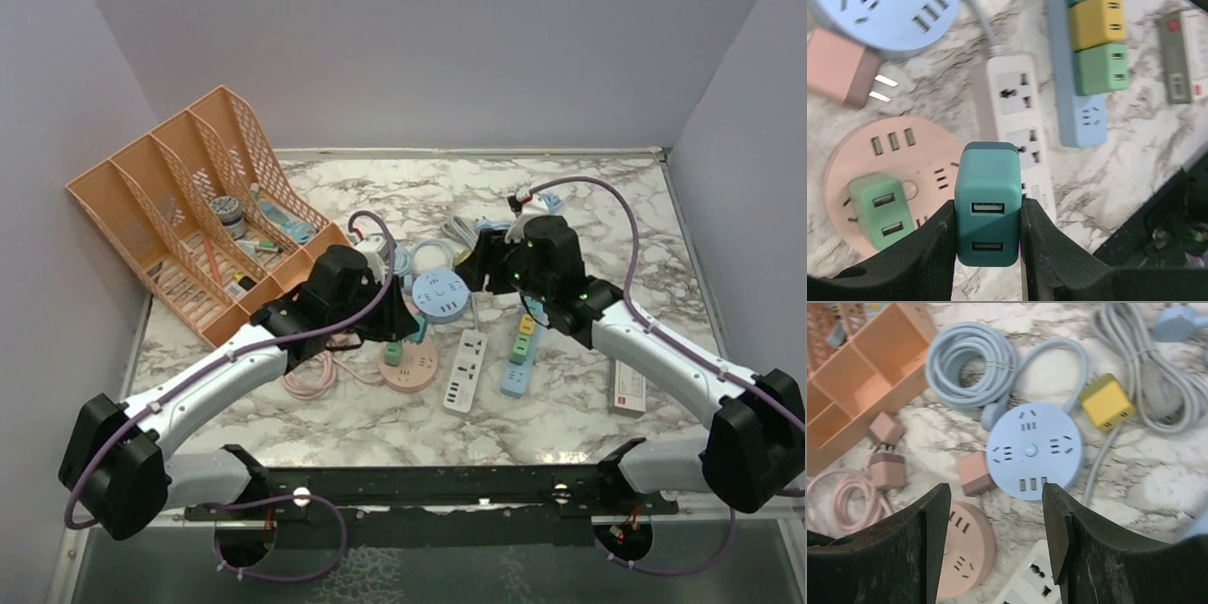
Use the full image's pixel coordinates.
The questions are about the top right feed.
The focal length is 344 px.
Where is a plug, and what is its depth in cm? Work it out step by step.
Pixel: (987, 205)
Edge pixels: (955, 204), (1021, 204)
Size in the image = 1021 − 955 = 66 px
True size ≈ 2.4 cm
Depth = focal length × true size / size in the image = 344 × 2.4 / 66 = 12.5 cm
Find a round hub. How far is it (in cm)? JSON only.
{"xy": [921, 159], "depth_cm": 25.5}
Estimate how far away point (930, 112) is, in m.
0.287
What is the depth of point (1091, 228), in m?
0.393
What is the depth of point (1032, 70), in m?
0.303
